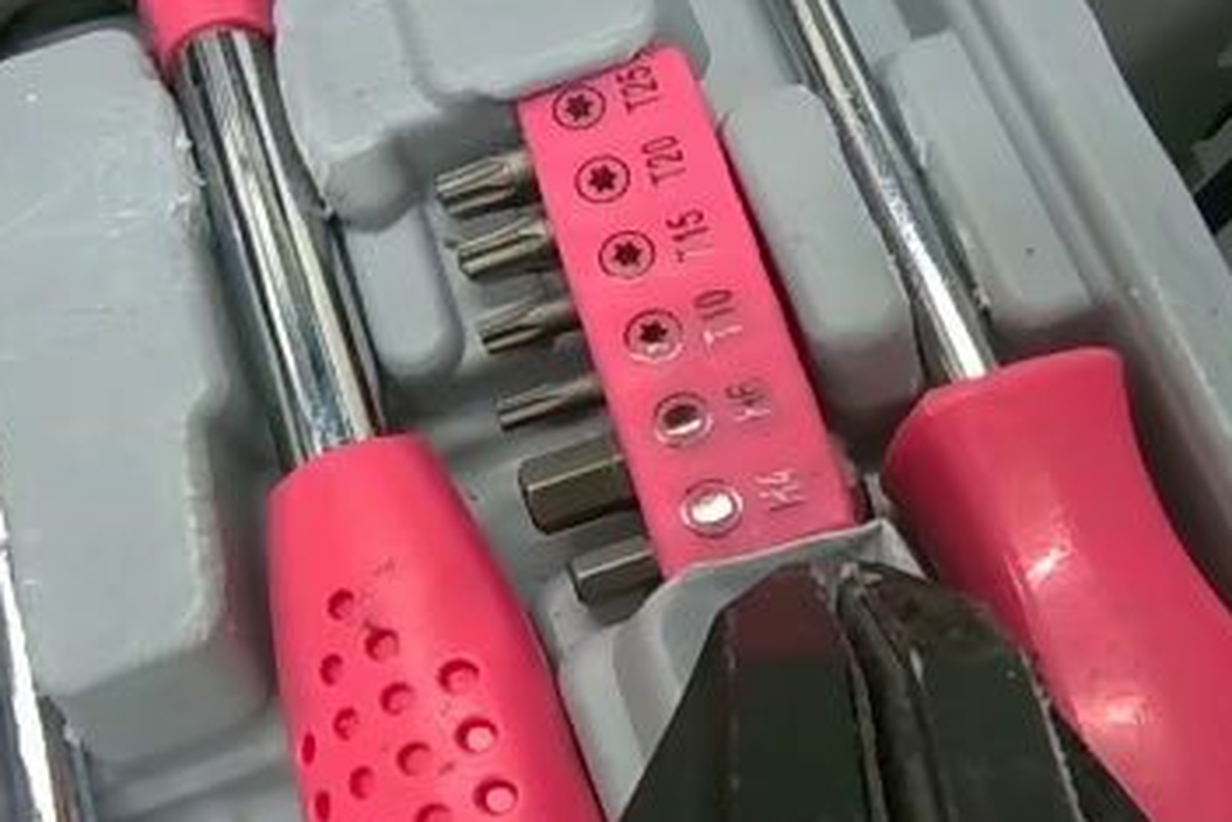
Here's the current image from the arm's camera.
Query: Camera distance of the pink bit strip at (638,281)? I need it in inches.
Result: The pink bit strip at (638,281) sits about 4.4 inches away.
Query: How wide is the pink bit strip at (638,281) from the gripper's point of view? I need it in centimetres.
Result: I'd estimate 1.5 centimetres.
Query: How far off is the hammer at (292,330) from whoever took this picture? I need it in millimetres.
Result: It's roughly 114 millimetres from the lens.
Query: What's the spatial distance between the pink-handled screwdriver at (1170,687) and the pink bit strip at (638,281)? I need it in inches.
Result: approx 2.0 inches
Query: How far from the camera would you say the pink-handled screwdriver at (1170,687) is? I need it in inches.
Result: Its depth is about 3.7 inches.
